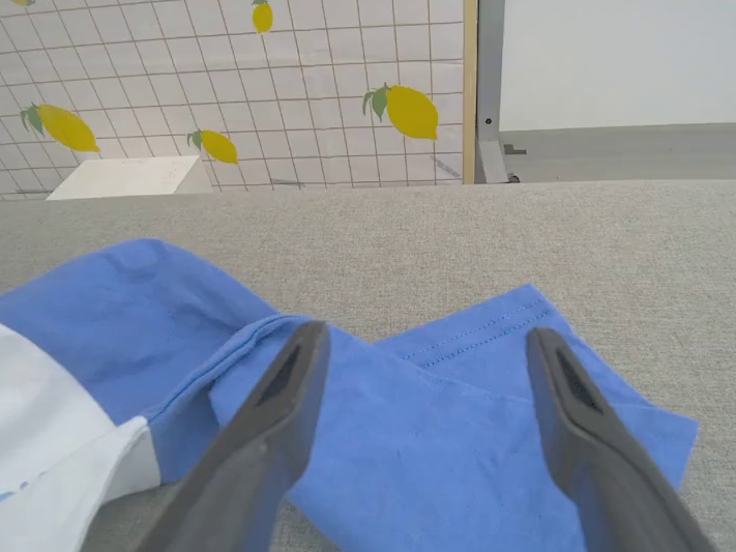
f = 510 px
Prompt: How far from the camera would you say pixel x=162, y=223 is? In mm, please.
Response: 350

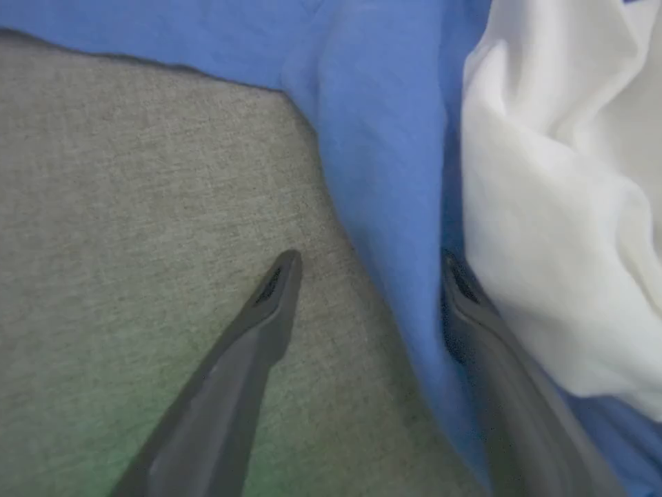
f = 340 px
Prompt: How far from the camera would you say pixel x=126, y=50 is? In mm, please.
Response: 107

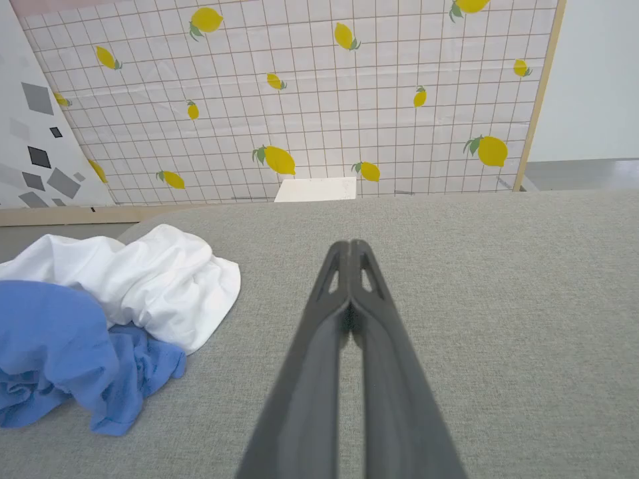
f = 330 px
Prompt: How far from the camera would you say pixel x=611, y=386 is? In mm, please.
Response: 193

